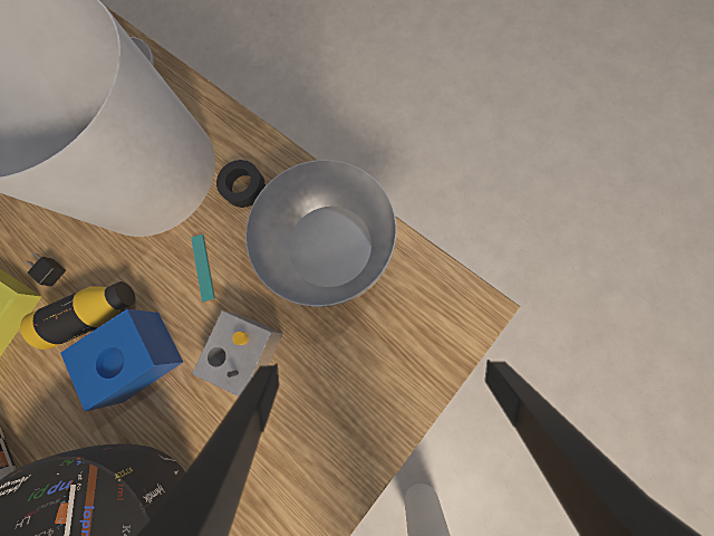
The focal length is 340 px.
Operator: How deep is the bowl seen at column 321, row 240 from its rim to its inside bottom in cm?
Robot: 5.9
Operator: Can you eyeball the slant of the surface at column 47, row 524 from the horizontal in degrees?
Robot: 70
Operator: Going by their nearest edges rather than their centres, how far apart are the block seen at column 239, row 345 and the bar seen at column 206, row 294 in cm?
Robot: 3.4
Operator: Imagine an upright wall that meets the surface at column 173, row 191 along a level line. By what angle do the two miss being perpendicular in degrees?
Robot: 88
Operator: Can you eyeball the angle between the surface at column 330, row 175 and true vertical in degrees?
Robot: 17
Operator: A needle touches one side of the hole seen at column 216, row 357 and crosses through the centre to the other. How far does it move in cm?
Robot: 2.0
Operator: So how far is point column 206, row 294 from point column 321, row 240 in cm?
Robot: 15.0
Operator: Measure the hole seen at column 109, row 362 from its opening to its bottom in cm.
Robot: 0.9
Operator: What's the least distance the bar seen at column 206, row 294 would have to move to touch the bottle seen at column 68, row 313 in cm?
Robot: 7.6
